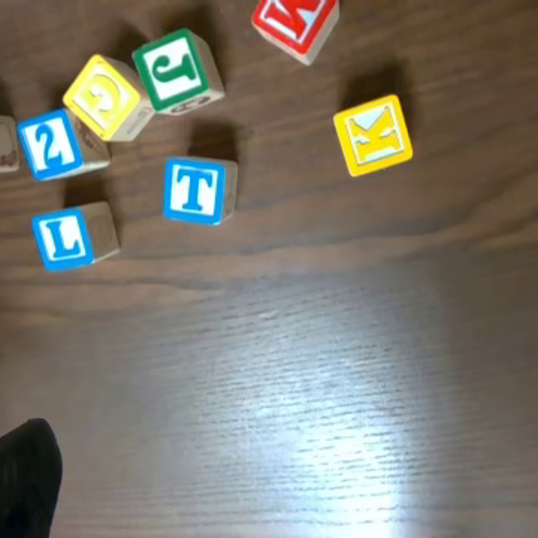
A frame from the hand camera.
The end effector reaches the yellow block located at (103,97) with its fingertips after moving 91 millimeters to the left, 48 millimeters up and 177 millimeters forward.
